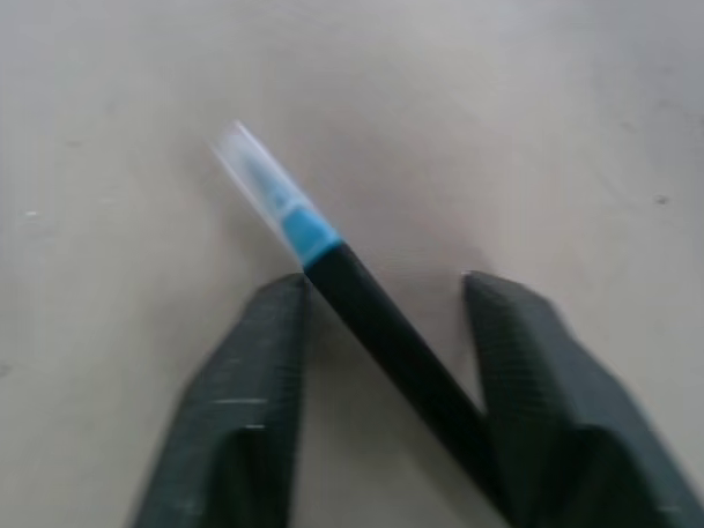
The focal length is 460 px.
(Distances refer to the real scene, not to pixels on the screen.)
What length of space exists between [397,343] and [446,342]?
0.010 meters

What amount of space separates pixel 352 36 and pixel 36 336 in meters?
0.102

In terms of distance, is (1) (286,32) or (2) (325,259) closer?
(2) (325,259)

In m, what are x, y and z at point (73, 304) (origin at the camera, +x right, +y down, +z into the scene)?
(-0.060, 0.009, 0.098)

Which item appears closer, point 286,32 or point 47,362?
point 47,362

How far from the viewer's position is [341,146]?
107 millimetres

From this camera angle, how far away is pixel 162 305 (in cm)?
9.7

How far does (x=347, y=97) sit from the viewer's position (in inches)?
4.39

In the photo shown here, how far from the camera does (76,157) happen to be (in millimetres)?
108

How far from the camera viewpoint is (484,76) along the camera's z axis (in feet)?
0.375

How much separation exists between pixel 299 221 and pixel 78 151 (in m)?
0.058

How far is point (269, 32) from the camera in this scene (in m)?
0.116

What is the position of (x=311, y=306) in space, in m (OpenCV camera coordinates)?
(-0.009, 0.009, 0.097)

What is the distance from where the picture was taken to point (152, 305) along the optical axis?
0.098 m

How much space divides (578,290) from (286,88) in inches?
3.20

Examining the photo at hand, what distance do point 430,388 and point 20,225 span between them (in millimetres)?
98

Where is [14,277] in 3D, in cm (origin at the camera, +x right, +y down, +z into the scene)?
(-7.5, 0.3, 10.0)

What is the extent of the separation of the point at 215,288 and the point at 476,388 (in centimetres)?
5.9

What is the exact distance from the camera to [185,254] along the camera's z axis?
10.0 centimetres

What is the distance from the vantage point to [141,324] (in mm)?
97
